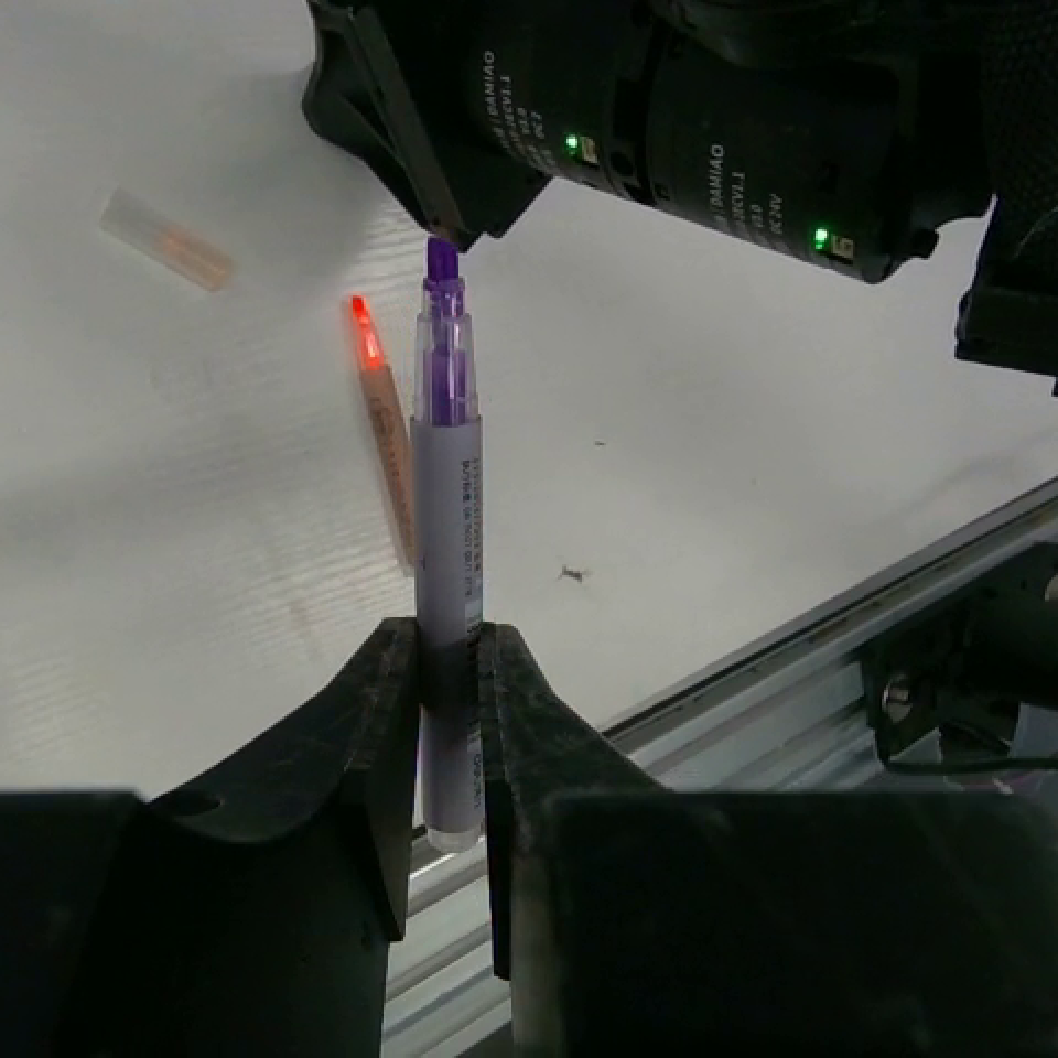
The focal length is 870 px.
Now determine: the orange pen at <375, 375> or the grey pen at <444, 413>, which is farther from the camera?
orange pen
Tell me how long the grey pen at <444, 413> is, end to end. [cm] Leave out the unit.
10.6
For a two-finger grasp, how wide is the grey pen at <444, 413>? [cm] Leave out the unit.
1.0
